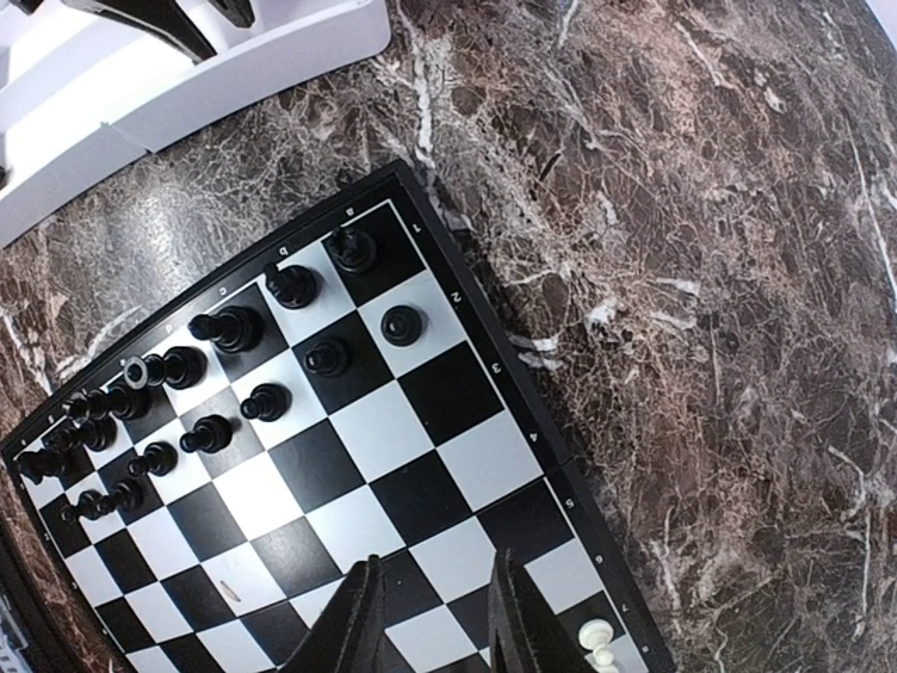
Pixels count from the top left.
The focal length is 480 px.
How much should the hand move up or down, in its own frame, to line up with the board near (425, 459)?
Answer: 3.7 cm down.
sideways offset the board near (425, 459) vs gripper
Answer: 0.5 cm to the left.
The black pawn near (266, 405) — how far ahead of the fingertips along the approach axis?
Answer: 8.6 cm.
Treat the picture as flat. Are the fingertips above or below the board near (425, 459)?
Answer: Below.
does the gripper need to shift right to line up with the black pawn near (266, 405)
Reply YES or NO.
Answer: NO.
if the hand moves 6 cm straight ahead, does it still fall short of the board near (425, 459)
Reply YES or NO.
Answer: YES.
